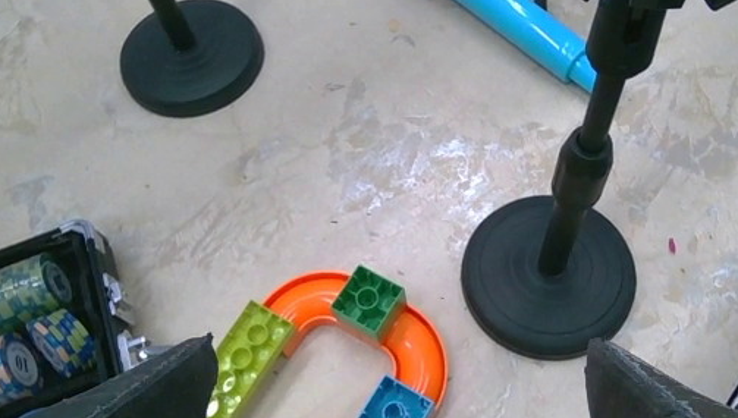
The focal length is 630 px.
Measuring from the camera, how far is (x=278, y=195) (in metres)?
0.45

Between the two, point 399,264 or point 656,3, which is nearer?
point 656,3

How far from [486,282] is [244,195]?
0.597 feet

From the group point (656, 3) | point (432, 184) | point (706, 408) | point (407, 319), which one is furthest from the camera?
point (432, 184)

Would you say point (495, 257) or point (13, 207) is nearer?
point (495, 257)

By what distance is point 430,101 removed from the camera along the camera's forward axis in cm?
47.6

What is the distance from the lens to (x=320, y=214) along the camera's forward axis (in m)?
0.44

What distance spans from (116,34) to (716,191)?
18.90 inches

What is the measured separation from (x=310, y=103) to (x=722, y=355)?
13.14 inches

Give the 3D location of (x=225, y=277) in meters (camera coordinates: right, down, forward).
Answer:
(-0.093, 0.046, 0.425)

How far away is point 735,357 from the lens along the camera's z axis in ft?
1.17

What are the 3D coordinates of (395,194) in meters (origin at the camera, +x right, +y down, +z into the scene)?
(0.019, -0.010, 0.440)

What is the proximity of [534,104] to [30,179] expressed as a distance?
372 millimetres

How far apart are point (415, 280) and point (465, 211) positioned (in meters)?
0.06

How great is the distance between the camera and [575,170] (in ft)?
0.90

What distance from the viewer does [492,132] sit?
455 millimetres

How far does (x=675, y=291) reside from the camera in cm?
38.1

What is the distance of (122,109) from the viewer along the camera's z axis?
1.657 ft

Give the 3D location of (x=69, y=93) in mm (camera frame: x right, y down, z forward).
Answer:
(-230, -89, 519)

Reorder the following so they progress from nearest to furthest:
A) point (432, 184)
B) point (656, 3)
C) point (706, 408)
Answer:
point (706, 408) → point (656, 3) → point (432, 184)

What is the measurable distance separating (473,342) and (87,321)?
230 mm

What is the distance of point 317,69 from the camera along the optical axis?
503 mm

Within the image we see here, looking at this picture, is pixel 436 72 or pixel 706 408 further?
pixel 436 72
